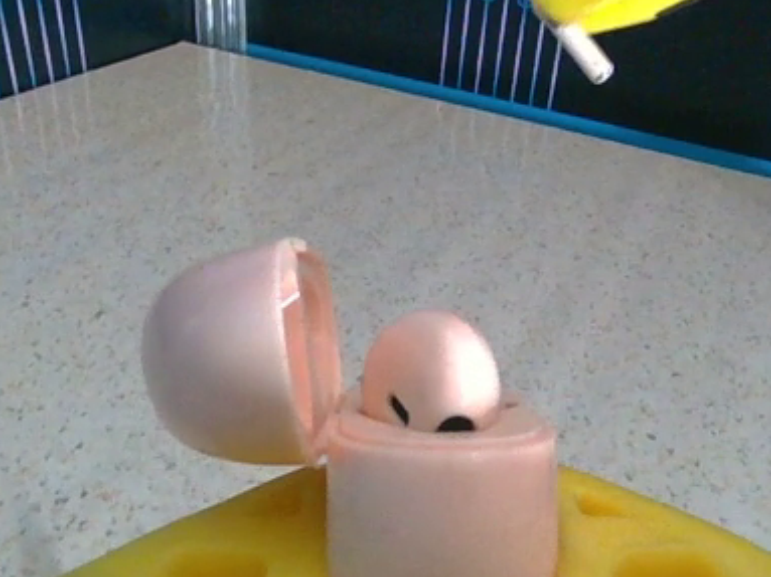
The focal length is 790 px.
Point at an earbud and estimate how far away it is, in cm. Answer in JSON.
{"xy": [431, 378], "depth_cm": 6.7}
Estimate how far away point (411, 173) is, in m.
0.564
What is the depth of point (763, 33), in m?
0.622
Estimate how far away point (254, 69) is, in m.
0.743
